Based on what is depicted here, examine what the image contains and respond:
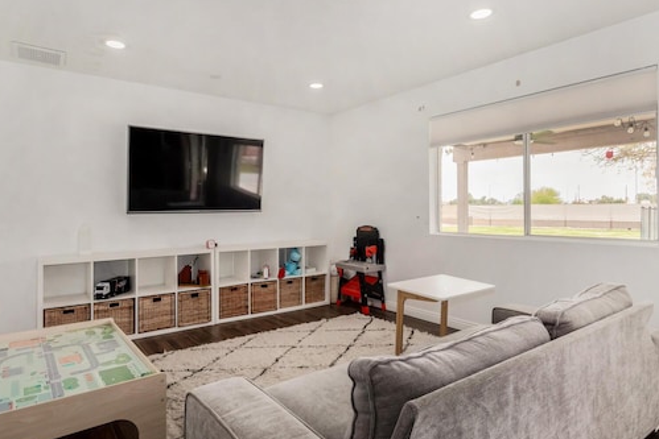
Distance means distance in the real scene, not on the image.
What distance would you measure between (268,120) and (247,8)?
239cm

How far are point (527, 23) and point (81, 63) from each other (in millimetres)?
3576

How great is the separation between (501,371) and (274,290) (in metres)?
3.52

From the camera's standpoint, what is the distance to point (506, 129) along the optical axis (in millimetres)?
3706

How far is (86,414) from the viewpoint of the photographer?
5.68ft

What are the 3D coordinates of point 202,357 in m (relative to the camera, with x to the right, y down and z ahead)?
(-0.99, 1.07, 3.15)

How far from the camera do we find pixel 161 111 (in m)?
4.12

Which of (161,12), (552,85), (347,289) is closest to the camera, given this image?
(161,12)

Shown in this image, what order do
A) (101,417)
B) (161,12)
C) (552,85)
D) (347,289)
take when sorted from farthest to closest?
(347,289) > (552,85) > (161,12) > (101,417)

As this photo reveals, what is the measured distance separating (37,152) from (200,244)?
68.6 inches

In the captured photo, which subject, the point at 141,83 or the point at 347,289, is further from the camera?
the point at 347,289

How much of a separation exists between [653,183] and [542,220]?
0.79 m

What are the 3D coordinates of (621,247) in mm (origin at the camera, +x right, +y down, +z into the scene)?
(2042, 189, 3008)

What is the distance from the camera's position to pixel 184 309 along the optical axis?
154 inches

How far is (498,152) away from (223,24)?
2.67 m

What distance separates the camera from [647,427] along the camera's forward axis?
205 centimetres

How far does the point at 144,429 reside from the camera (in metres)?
1.87

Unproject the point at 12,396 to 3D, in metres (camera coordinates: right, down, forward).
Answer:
(-1.40, 0.78, 1.75)

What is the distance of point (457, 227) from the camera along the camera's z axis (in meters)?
4.20

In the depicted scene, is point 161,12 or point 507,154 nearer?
point 161,12

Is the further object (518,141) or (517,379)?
(518,141)

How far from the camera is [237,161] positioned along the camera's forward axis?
14.7 feet

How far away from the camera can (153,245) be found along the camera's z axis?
162 inches
